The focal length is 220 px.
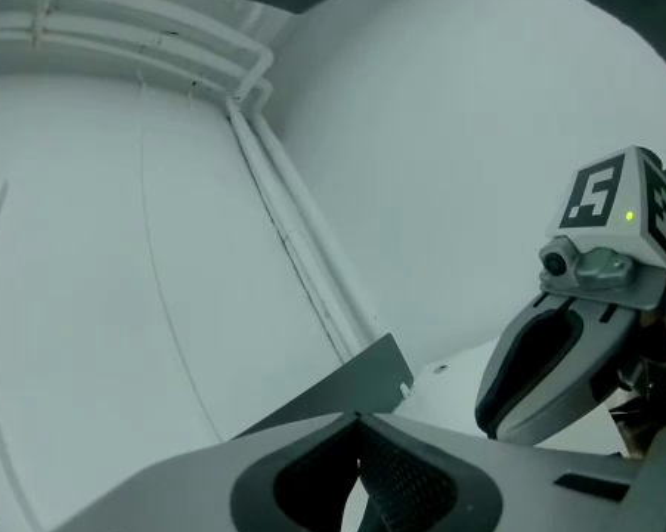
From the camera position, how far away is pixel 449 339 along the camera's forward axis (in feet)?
2.932

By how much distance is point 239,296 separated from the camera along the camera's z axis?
67.6 centimetres

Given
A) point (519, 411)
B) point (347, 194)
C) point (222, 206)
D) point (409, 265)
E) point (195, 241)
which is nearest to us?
point (519, 411)

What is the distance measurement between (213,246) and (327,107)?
1154 mm

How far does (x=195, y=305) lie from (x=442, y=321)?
0.953 m

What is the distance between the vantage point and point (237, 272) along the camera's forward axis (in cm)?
72.1

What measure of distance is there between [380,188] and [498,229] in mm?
587

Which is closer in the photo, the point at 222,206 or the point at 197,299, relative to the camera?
the point at 197,299

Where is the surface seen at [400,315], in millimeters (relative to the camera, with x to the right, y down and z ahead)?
(330, 238, 1034)

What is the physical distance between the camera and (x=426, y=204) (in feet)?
3.164

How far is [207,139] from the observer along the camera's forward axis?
100.7 cm

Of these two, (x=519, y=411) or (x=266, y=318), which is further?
(x=266, y=318)

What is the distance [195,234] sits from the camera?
692 millimetres

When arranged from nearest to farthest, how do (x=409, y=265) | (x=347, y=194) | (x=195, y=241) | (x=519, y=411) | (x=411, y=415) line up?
(x=519, y=411)
(x=411, y=415)
(x=195, y=241)
(x=409, y=265)
(x=347, y=194)

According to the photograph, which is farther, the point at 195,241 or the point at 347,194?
the point at 347,194

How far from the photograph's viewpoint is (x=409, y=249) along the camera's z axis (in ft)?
3.320

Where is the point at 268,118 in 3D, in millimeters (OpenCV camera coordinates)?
(-523, -1169, 1644)

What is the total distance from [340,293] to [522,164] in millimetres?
967

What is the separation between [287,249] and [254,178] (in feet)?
1.459

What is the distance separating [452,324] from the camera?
888 mm

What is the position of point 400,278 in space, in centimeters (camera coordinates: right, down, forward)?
(32.4, 5.6, 103.6)

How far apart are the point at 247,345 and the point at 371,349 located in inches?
15.97

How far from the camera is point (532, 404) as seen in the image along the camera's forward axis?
7.3cm
